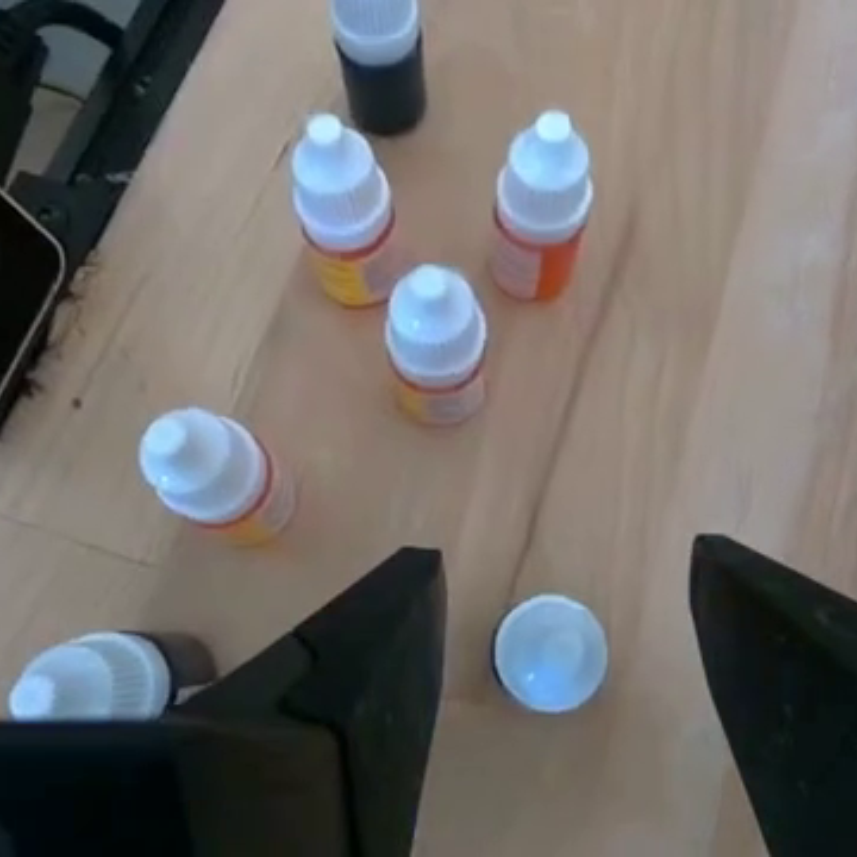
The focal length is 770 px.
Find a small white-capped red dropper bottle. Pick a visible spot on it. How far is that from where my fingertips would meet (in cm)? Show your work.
Where the fingertips would meet: pixel (571, 563), depth ≈ 10.9 cm
Small white-capped red dropper bottle: pixel (543, 179), depth ≈ 13.5 cm
Ahead = object depth − fingertip depth = 13.5 − 10.9 = 2.6 cm
Right of the fingertips ≈ -0.2 cm
Down from the fingertips ≈ -6.3 cm
Distance = √(ahead² + right² + down²) = √(2.6² + (-0.2)² + (-6.3)²) = 6.8 cm
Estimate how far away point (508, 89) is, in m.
0.187
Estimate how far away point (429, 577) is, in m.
0.090
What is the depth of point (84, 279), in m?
0.169
